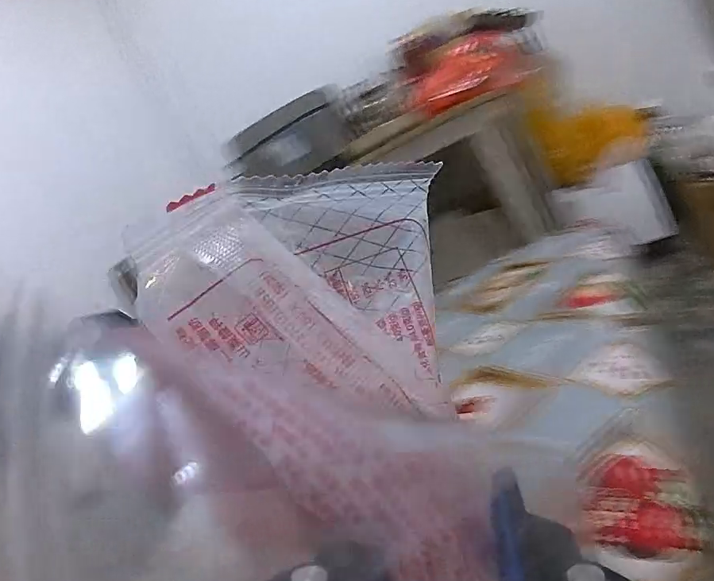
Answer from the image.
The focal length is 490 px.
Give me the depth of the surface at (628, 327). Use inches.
15.6 inches.

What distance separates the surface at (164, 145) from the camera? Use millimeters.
2452 millimeters.

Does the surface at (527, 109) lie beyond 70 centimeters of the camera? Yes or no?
Yes.

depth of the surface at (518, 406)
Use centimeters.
37.8 centimeters.

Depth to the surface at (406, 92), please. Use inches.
43.7 inches.

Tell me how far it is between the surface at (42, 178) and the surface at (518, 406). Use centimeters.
216.5 centimeters.

